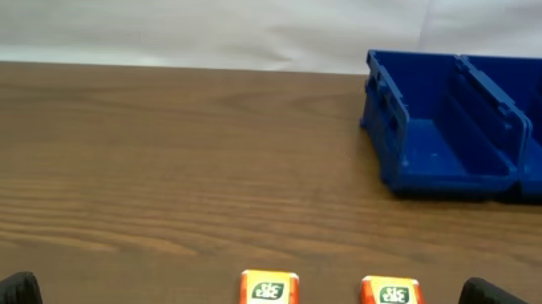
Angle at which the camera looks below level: 34 degrees
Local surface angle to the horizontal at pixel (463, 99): 89 degrees
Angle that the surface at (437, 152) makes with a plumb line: 89 degrees
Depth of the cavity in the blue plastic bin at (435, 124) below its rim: 8.0 cm
